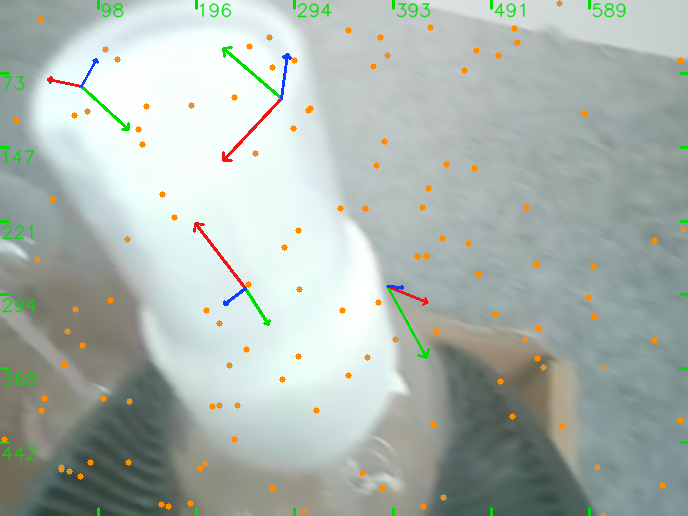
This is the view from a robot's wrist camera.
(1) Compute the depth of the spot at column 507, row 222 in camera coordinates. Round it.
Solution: 23 centimetres
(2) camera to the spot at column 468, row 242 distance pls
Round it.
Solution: 23 centimetres
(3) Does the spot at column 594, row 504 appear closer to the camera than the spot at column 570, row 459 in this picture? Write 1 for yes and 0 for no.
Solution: 0
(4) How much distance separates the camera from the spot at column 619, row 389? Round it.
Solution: 20 centimetres
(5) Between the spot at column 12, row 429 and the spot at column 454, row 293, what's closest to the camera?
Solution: the spot at column 12, row 429
